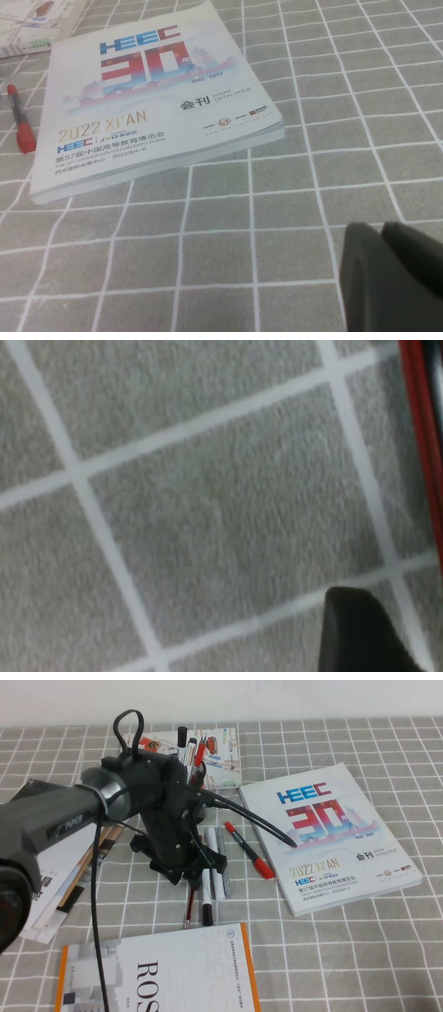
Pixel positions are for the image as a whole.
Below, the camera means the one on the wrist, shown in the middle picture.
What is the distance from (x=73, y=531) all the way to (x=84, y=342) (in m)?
0.033

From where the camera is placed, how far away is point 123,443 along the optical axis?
117 mm

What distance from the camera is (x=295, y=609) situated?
12.8 centimetres

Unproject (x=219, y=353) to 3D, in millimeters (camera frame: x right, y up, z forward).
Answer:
(0, 26, 114)

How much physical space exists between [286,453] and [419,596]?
39 mm

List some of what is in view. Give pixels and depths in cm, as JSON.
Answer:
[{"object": "pen", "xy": [421, 445], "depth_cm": 11.9}]

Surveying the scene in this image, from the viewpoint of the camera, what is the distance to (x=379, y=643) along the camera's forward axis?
95 millimetres

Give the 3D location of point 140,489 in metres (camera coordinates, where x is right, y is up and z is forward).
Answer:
(-0.014, 0.003, 0.119)

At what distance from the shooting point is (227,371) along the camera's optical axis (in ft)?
0.378

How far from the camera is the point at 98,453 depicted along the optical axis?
0.383ft

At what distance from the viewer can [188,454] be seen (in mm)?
118

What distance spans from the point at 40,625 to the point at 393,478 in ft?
0.231

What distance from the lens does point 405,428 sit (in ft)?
0.397

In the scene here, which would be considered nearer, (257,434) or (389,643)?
(389,643)

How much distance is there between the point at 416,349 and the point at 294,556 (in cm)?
4.2

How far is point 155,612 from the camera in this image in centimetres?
12.6

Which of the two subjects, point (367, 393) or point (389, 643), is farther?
point (367, 393)
